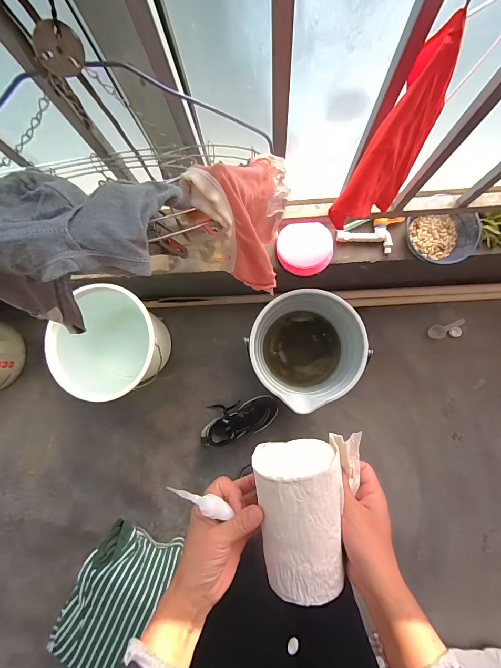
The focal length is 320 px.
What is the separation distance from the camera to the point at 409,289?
104.3 centimetres

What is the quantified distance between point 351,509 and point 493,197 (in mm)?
689

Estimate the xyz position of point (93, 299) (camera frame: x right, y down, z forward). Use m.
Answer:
(-0.466, -0.101, 0.950)

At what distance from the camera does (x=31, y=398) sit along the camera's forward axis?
107.2 cm

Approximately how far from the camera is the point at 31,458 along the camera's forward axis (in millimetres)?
1079

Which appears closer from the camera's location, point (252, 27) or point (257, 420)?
point (252, 27)

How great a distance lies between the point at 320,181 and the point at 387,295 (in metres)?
0.536

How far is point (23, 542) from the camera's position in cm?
102.9

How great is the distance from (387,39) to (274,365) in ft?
2.679

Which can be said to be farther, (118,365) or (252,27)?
(118,365)

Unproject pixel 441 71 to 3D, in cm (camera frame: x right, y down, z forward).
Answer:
(17.6, -24.2, 29.8)

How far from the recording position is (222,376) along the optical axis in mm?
1065

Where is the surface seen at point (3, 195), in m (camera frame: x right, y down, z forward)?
(-0.172, -0.097, 0.223)

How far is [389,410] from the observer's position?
102.0 cm

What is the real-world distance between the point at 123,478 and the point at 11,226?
1030mm

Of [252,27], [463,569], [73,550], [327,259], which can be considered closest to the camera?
[252,27]

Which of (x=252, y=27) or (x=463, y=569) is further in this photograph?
(x=463, y=569)

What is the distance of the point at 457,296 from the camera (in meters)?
1.000

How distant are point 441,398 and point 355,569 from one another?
0.864m

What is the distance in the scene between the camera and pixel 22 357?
1.110m

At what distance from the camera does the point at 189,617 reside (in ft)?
0.993

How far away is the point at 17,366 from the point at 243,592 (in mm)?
1004

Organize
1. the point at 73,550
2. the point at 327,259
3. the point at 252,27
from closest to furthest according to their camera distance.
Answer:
the point at 252,27 → the point at 327,259 → the point at 73,550
